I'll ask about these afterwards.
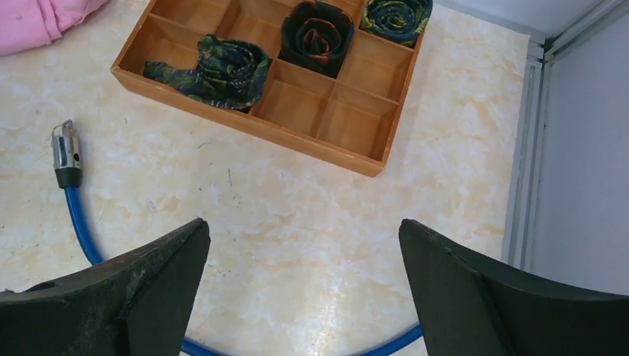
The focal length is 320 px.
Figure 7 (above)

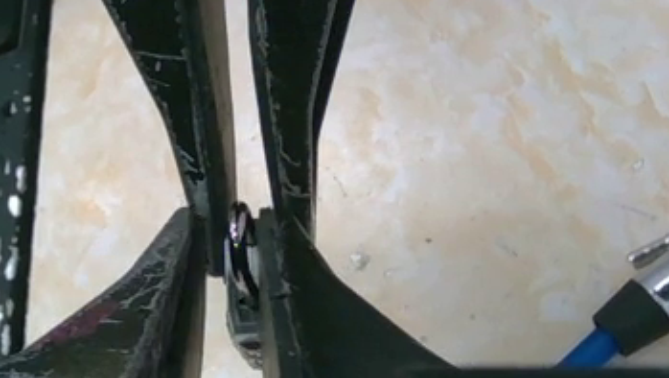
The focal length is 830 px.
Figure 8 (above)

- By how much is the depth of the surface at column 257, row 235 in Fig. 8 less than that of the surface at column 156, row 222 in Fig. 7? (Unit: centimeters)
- 25.1 cm
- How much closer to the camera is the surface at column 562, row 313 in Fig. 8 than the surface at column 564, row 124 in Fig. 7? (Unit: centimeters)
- 12.5 cm
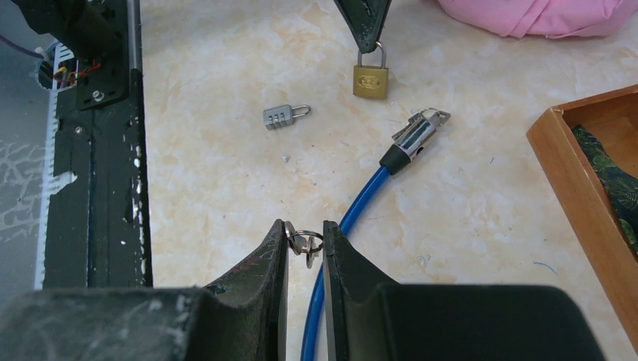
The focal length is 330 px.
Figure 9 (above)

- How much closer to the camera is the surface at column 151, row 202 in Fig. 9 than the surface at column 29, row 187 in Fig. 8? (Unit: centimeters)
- 6.5 cm
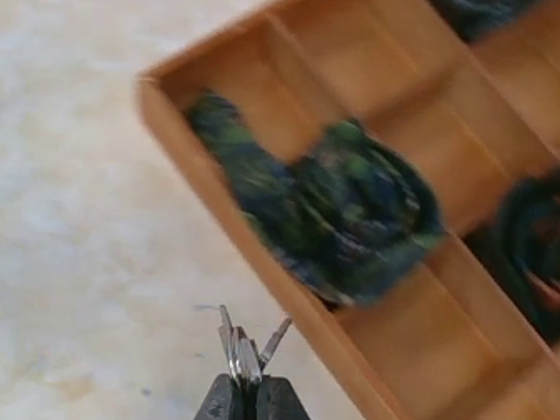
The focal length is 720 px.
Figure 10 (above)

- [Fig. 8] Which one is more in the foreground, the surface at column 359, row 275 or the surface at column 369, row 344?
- The surface at column 369, row 344
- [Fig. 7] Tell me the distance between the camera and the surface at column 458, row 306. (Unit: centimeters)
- Roughly 9.3 cm
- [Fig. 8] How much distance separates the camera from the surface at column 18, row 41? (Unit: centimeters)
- Roughly 46.4 cm
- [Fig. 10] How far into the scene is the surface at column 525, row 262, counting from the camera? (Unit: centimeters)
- Roughly 37.4 cm
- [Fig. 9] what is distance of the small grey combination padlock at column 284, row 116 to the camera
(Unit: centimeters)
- Roughly 35.7 cm
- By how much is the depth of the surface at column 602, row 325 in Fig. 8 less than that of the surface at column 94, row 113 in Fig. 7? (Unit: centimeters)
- 6.7 cm
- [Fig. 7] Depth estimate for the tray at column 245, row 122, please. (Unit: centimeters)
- Roughly 39.0 cm
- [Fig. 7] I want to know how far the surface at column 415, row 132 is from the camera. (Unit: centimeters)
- Roughly 45.4 cm
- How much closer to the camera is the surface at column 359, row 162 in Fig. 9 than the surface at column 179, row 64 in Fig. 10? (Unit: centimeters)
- 7.8 cm
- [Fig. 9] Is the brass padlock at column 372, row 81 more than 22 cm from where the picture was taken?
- Yes
